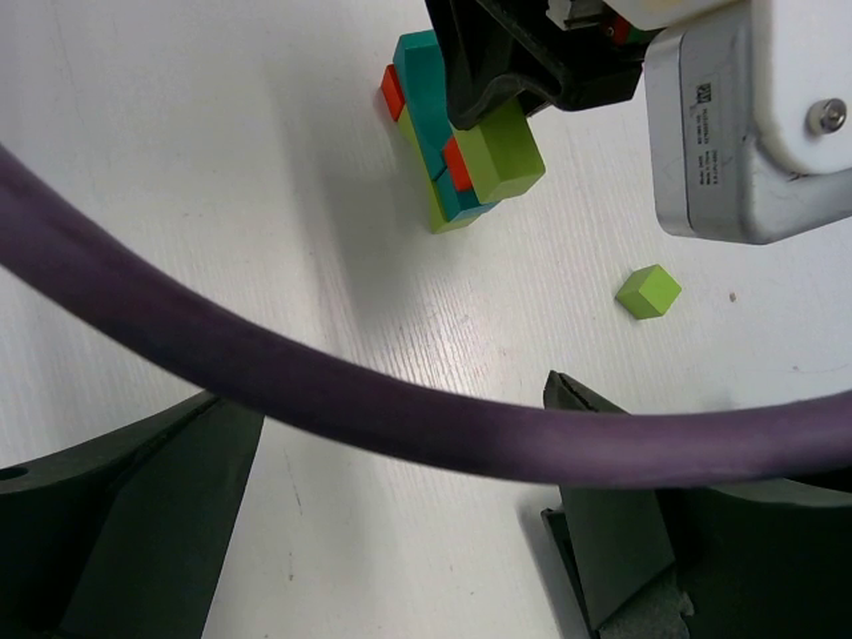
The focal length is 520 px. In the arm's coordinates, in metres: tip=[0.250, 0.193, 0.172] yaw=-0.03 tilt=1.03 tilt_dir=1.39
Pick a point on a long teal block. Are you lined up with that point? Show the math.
Long teal block: pixel (462, 205)
Spot straight below the gripper: (348, 388)
Gap right in the picture ~ 0.053 m
Gap up in the picture ~ 0.098 m
Picture right, in the arm's axes = (cos(yaw), sin(yaw)) = (cos(-0.03), sin(-0.03)) = (1.000, -0.030)
Picture up, in the arm's axes = (-sin(yaw), cos(yaw)) = (0.030, 1.000)
Move = gap right * picture right + gap up * picture up = 0.053 * (1.000, -0.030) + 0.098 * (0.030, 1.000) = (0.056, 0.096) m
New position = tip + move = (0.250, 0.193) + (0.056, 0.096) = (0.306, 0.289) m
Distance to move = sqrt(0.056**2 + 0.096**2) = 0.111 m
Lined up (within 0.02 m)? 0.111 >= 0.02, so no
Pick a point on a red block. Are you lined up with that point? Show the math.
Red block: pixel (392, 89)
Spot straight below the gripper: (348, 388)
Gap right in the picture ~ 0.018 m
Gap up in the picture ~ 0.175 m
Picture right, in the arm's axes = (cos(yaw), sin(yaw)) = (cos(-0.03), sin(-0.03)) = (1.000, -0.030)
Picture up, in the arm's axes = (-sin(yaw), cos(yaw)) = (0.030, 1.000)
Move = gap right * picture right + gap up * picture up = 0.018 * (1.000, -0.030) + 0.175 * (0.030, 1.000) = (0.023, 0.174) m
New position = tip + move = (0.250, 0.193) + (0.023, 0.174) = (0.273, 0.367) m
Distance to move = sqrt(0.023**2 + 0.174**2) = 0.176 m
Lined up (within 0.02 m)? 0.176 >= 0.02, so no
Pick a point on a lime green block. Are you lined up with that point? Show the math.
Lime green block: pixel (503, 163)
Spot straight below the gripper: (348, 388)
Gap right in the picture ~ 0.055 m
Gap up in the picture ~ 0.099 m
Picture right, in the arm's axes = (cos(yaw), sin(yaw)) = (cos(-0.03), sin(-0.03)) = (1.000, -0.030)
Picture up, in the arm's axes = (-sin(yaw), cos(yaw)) = (0.030, 1.000)
Move = gap right * picture right + gap up * picture up = 0.055 * (1.000, -0.030) + 0.099 * (0.030, 1.000) = (0.058, 0.097) m
New position = tip + move = (0.250, 0.193) + (0.058, 0.097) = (0.308, 0.290) m
Distance to move = sqrt(0.058**2 + 0.097**2) = 0.113 m
Lined up (within 0.02 m)? 0.113 >= 0.02, so no
